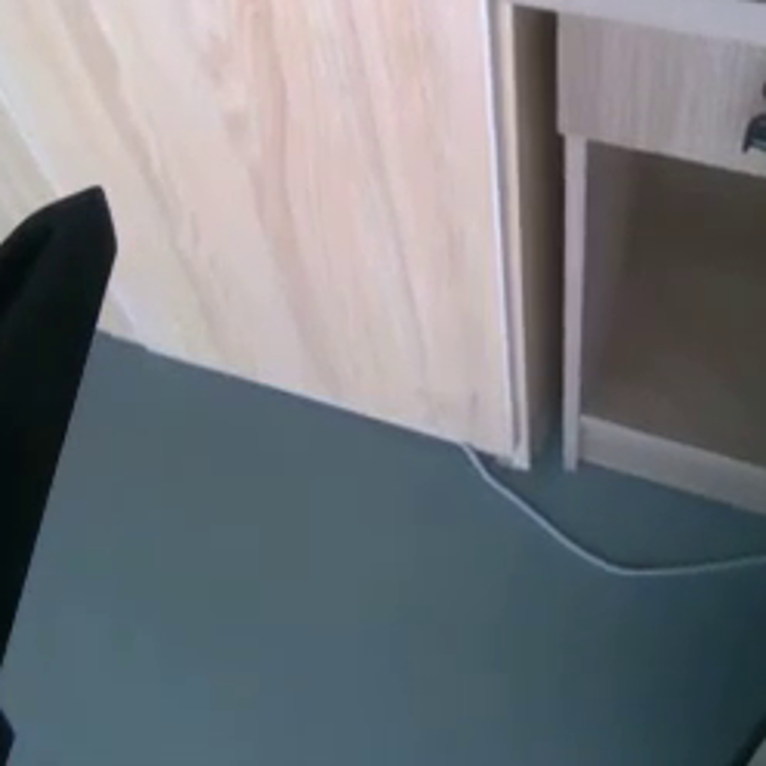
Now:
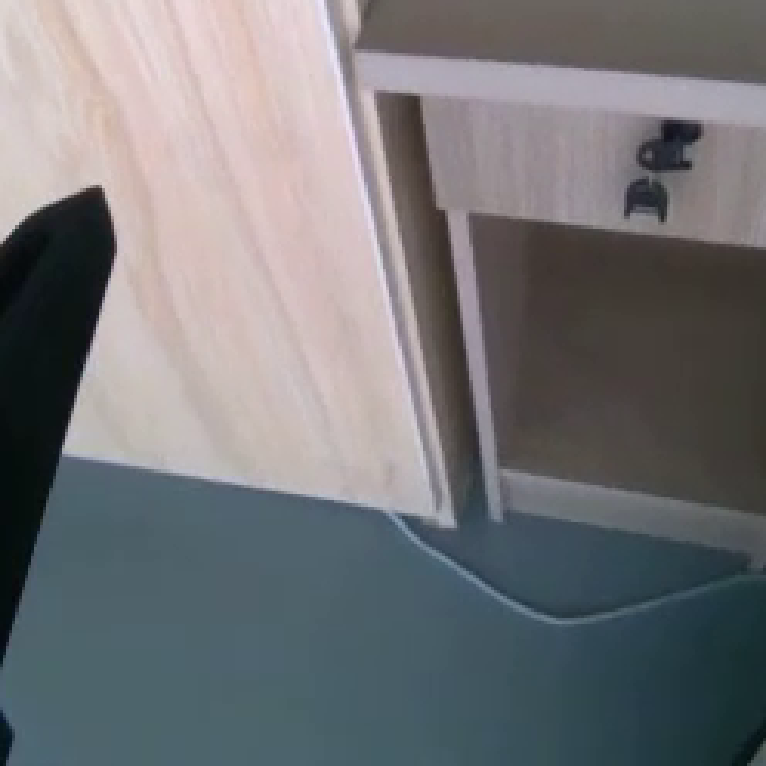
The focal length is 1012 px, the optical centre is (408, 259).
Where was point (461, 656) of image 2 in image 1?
[522, 591]
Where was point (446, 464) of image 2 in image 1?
[528, 403]
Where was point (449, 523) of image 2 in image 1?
[523, 464]
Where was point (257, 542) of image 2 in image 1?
[336, 461]
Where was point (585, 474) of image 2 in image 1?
[663, 428]
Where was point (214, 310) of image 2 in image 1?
[330, 217]
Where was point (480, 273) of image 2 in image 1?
[589, 204]
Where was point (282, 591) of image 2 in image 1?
[355, 510]
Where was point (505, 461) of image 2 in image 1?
[585, 407]
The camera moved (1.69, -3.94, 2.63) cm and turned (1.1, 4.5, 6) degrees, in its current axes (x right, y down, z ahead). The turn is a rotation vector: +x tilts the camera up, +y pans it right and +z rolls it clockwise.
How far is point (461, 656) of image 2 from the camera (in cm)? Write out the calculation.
Match in image 1: (522, 591)
Lens distortion: small
Corrected for the turn = (522, 591) rotated by (-1.1, -4.5, -6) degrees = (478, 601)
Disparity in y = 601 - 656 = -55 px
Pixels from centre = 601 - 259 = 342 px
Depth = (focal length * move down - pixels from centre * move ahead) / disparity = (1012 * (-3.94) - 342 * 2.63) / (-55) = (-3987.28 - 899.46) / (-55) = -4886.74 / (-55) = 88.8 cm
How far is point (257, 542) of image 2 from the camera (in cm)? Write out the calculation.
Match in image 1: (336, 461)
Lens distortion: small
Corrected for the turn = (336, 461) rotated by (-1.1, -4.5, -6) degrees = (278, 494)
Disparity in y = 494 - 542 = -48 px
Pixels from centre = 494 - 259 = 235 px
Depth = (focal length * move down - pixels from centre * move ahead) / disparity = (1012 * (-3.94) - 235 * 2.63) / (-48) = (-3987.28 - 618.05) / (-48) = -4605.33 / (-48) = 95.9 cm
